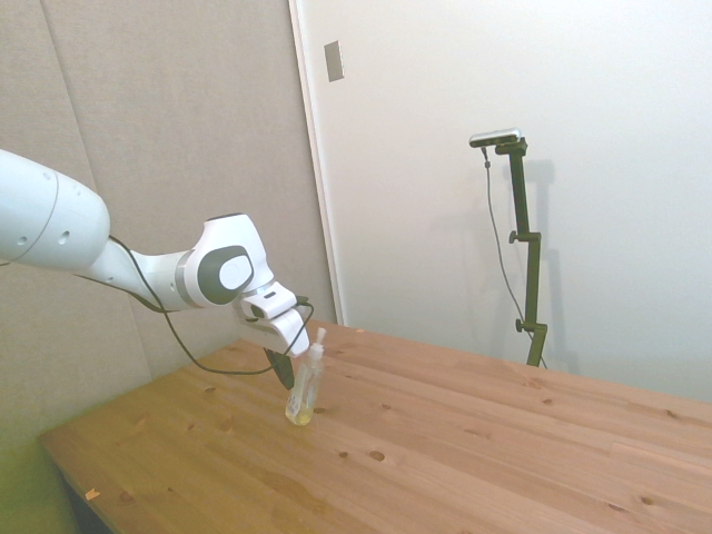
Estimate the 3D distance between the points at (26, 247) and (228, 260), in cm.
26.3
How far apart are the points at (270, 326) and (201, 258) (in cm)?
18.0
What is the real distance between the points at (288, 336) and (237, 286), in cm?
12.1
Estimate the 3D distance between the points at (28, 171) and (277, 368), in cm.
51.7
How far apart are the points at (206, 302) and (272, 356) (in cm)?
21.4
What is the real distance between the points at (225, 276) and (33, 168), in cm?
27.6
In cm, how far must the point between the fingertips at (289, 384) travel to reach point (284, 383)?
1.6
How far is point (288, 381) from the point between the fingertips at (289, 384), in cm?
1.8
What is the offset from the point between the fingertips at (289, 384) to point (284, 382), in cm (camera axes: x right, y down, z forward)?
-0.8, -0.8, -1.4
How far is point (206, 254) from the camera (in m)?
0.661
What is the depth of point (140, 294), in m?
0.692
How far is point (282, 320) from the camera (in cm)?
73.1
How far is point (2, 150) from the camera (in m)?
0.445
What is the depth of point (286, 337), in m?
0.729
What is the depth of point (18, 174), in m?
0.437
